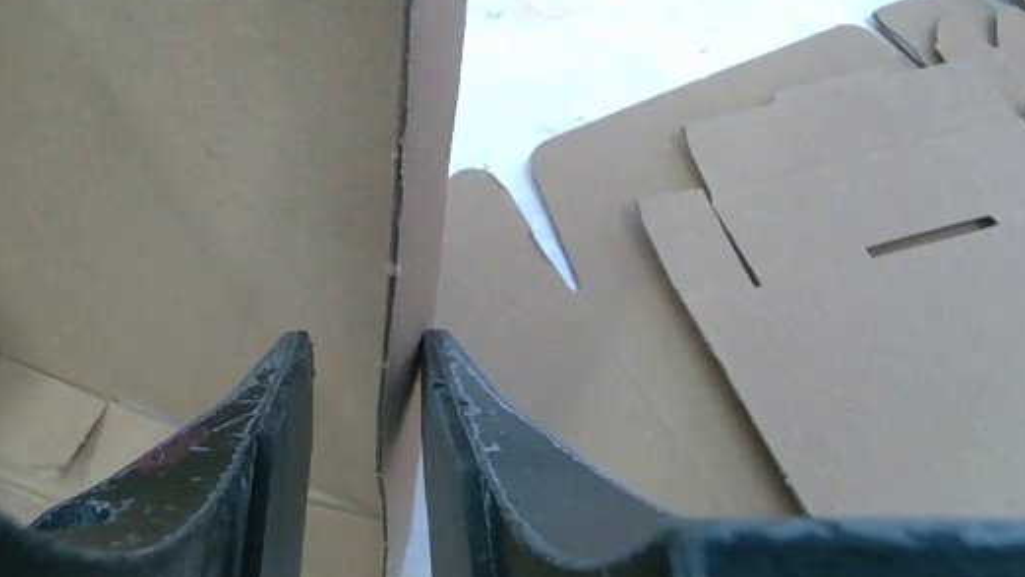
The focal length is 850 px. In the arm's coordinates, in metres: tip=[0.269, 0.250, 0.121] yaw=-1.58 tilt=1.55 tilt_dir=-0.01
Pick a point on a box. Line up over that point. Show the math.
Box: pixel (16, 14)
Going straight down, the gripper lands at: (380, 543)
Error right in the picture ≈ -0.067 m
Error up in the picture ≈ 0.056 m
Picture right, in the arm's axes = (cos(yaw), sin(yaw)) = (cos(-1.58), sin(-1.58)) = (-0.009, -1.000)
Picture up, in the arm's axes = (-sin(yaw), cos(yaw)) = (1.000, -0.009)
Move = error right × picture right + error up × picture up = -0.067 × (-0.009, -1.000) + 0.056 × (1.000, -0.009) = (0.057, 0.066) m
Goal = tip + move = (0.269, 0.250) + (0.057, 0.066) = (0.326, 0.316) m
Length of the move = √(0.057² + 0.066²) = 0.087 m
Lined up before moving (within 0.02 m)? 0.087 ≥ 0.02, so no
